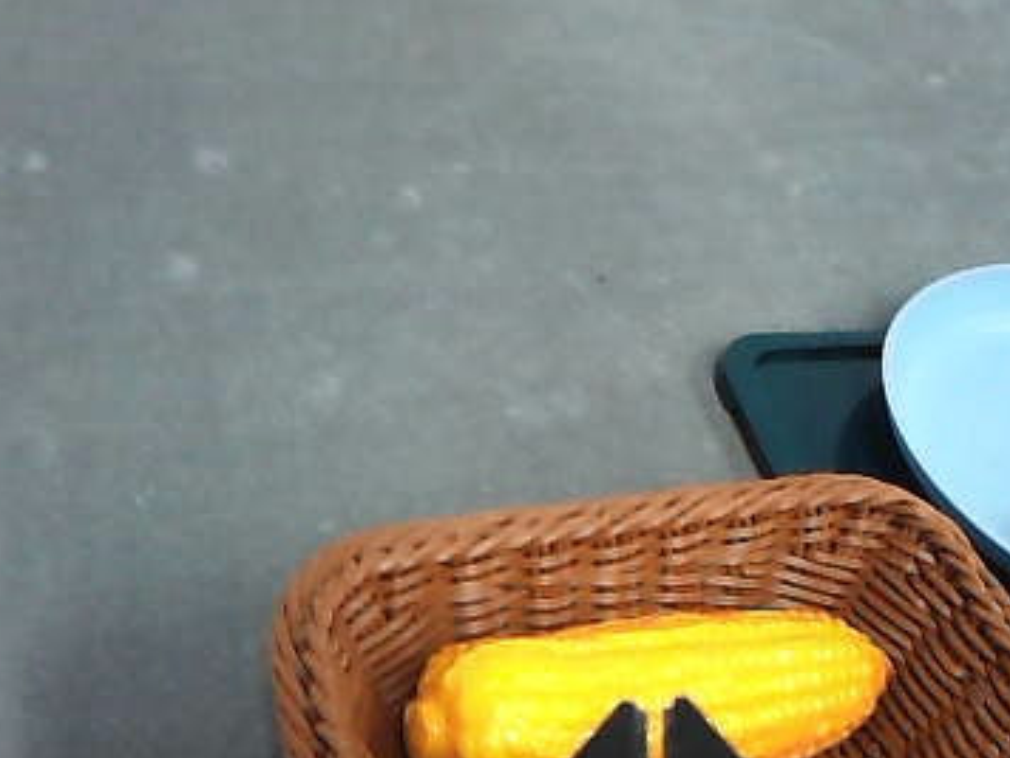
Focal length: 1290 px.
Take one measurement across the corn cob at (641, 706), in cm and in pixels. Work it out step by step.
Actual size ≈ 13.5 cm
Endpoints: (406, 740), (886, 671)
Apparent size = √((886 − 406)² + (740 − 671)²) = 485 px
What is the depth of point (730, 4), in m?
0.77
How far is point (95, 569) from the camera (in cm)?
38.6
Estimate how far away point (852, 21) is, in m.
0.79
